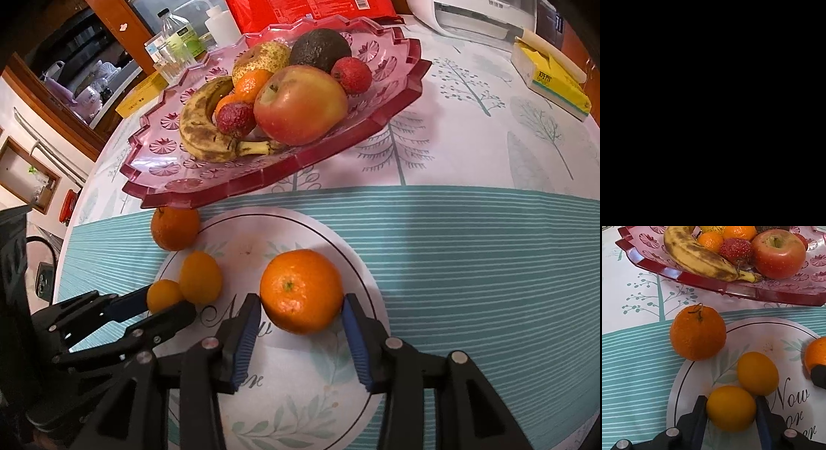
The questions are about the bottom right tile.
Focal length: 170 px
distance from camera to the small yellow-orange citrus at column 731, row 408 (m)	0.103
the big orange at column 698, row 333 width (m)	0.044
lens-to-big orange at column 698, row 333 distance (m)	0.118
